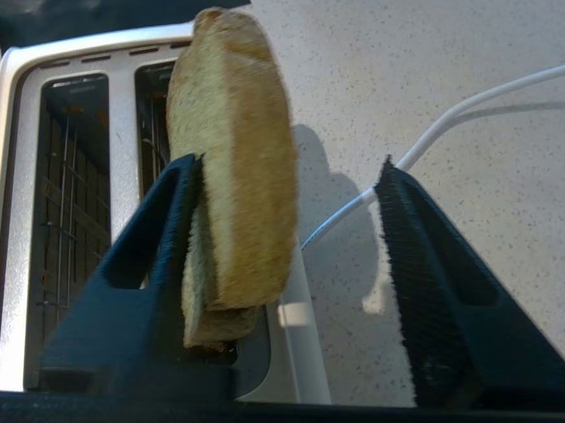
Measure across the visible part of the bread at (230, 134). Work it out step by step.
Physical span: about 8.5 cm
Edges: (219, 9), (246, 307)
Span in the image = sqrt((246 - 219)^2 + (307 - 9)^2) = 299 px
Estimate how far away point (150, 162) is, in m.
0.179
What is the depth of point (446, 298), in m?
0.077
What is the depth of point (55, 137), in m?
0.185
